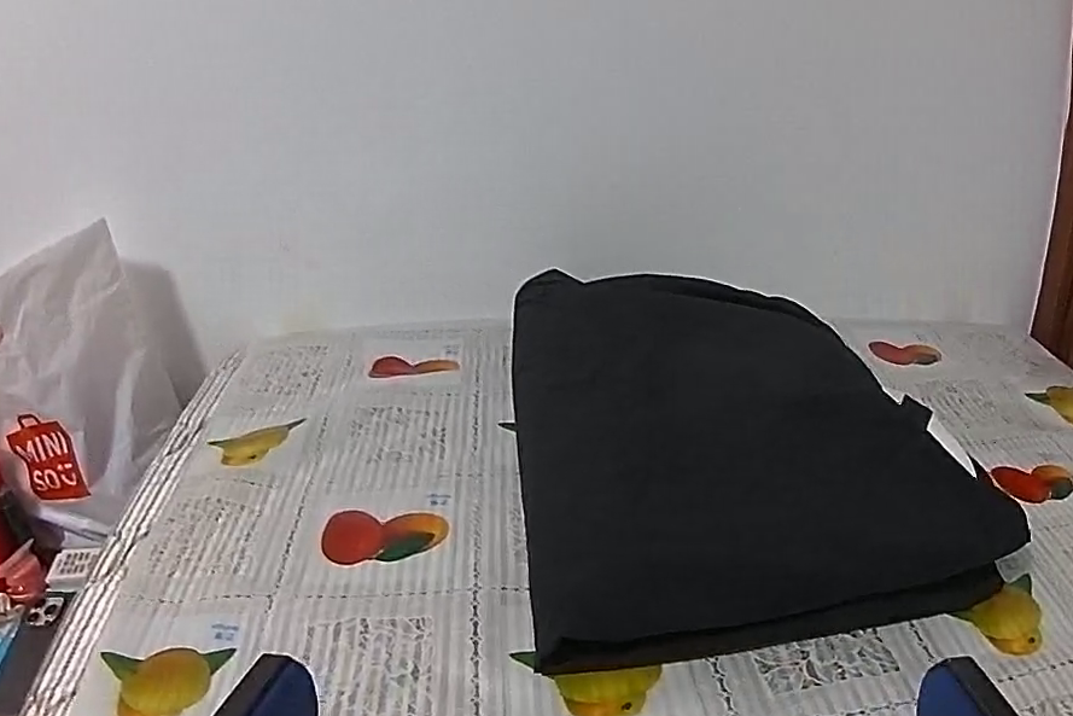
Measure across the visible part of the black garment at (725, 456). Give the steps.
True span ≈ 24.6 cm
Edge pixels: (521, 475), (934, 438)
Apparent span = √((934 - 521)² + (475 - 438)²) = 415 px
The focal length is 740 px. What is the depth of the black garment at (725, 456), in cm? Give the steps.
Distance = focal length · true span / apparent span = 740 · 24.6 / 415 = 43.9 cm
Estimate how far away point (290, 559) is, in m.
0.427
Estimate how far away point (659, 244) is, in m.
0.724
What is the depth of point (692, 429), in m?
0.444
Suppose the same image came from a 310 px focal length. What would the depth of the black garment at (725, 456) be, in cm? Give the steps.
Distance = focal length · true span / apparent span = 310 · 24.6 / 415 = 18.4 cm
